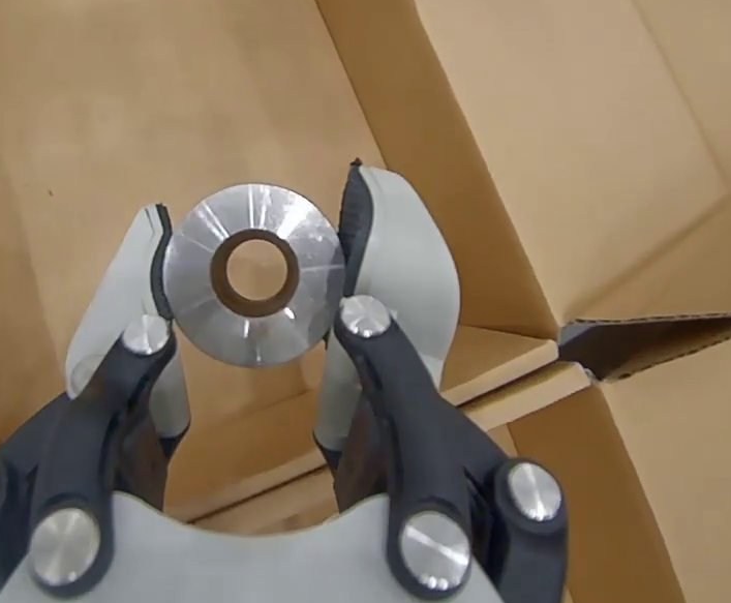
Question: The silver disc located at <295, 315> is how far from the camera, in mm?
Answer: about 111 mm

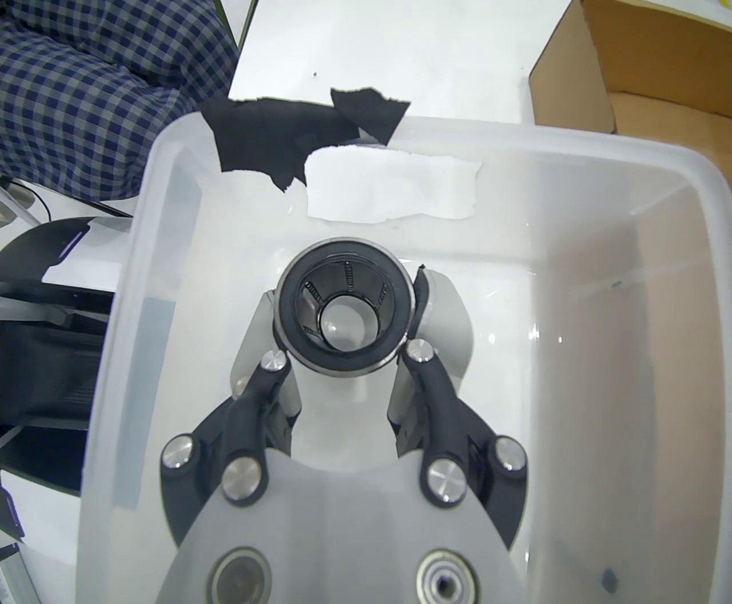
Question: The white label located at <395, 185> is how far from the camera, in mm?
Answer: about 111 mm

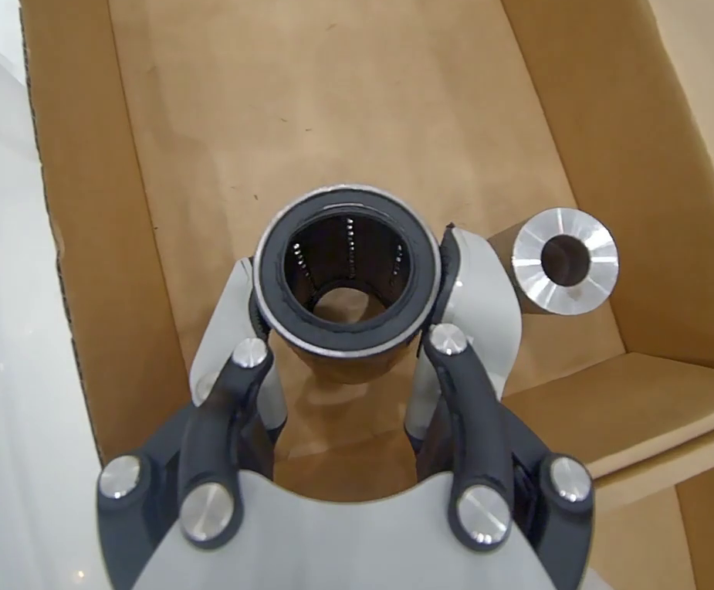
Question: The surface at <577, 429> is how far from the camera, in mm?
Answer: about 128 mm

